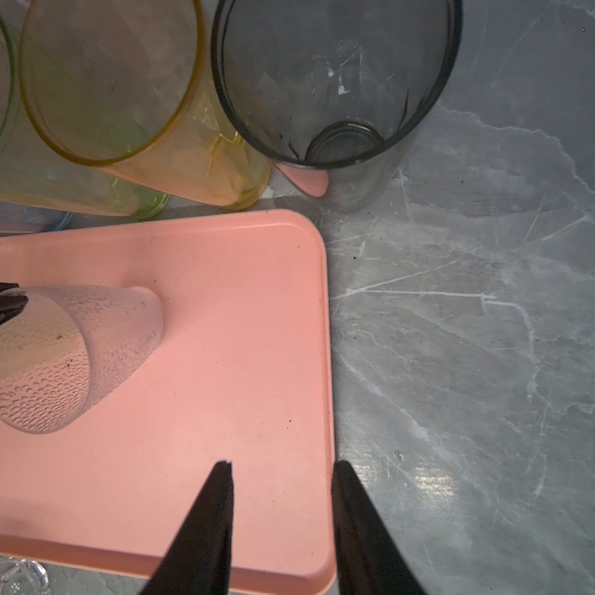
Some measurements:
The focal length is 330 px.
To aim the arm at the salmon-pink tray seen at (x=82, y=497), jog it 186 millimetres to the left and 199 millimetres down.
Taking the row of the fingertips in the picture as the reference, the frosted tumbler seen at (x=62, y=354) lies above it.
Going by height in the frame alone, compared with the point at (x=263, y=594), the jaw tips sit higher.
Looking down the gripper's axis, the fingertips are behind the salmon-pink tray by 126 millimetres.
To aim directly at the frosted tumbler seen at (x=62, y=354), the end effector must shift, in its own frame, down.
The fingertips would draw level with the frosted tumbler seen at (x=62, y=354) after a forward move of 86 millimetres.
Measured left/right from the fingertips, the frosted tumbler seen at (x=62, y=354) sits 126 millimetres to the left.
